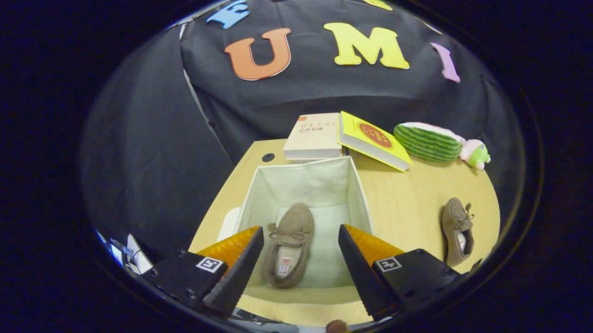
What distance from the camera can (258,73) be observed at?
0.559m

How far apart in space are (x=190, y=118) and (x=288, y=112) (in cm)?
56.8

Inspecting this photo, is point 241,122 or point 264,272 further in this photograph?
point 241,122

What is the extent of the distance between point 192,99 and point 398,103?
1.092 meters

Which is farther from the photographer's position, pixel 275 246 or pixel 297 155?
pixel 297 155

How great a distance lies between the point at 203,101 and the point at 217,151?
394mm

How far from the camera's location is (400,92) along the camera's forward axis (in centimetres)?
48.7

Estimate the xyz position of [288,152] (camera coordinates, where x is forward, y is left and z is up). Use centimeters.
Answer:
(42.6, 3.4, 5.3)

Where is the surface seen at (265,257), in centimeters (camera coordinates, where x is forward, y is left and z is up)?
(25.2, 7.5, -21.6)

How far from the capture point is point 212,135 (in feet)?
2.547

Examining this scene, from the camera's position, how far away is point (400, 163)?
1.280 ft

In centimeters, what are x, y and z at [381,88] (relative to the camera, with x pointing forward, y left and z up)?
(50.4, -36.3, 41.8)

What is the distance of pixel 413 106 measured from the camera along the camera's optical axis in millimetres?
510

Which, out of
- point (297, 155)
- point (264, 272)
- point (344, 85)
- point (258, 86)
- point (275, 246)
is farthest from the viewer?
point (258, 86)

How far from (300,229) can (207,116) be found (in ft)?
3.027

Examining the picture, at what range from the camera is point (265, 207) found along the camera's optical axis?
11.99 inches

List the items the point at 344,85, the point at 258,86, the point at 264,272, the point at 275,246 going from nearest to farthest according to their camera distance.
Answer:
the point at 264,272
the point at 275,246
the point at 344,85
the point at 258,86

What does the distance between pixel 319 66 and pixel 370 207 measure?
0.658m

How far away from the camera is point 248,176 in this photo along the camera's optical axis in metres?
0.532

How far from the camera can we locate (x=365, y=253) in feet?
0.279

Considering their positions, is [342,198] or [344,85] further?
[344,85]

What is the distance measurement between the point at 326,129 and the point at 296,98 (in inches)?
11.59

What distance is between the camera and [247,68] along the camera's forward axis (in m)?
0.541
